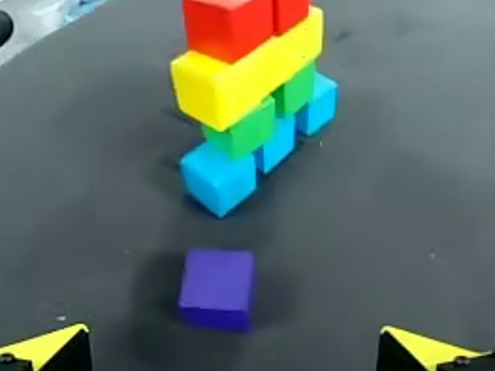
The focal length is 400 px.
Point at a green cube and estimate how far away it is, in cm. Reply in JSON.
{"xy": [249, 132], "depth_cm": 20.9}
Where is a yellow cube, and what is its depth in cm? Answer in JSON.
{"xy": [217, 93], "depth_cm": 17.6}
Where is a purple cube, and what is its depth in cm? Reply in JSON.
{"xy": [217, 283], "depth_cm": 17.5}
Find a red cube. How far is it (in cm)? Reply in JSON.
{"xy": [228, 10], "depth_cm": 15.6}
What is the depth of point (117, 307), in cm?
20.1
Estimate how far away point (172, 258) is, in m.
0.217
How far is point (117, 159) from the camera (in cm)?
27.2
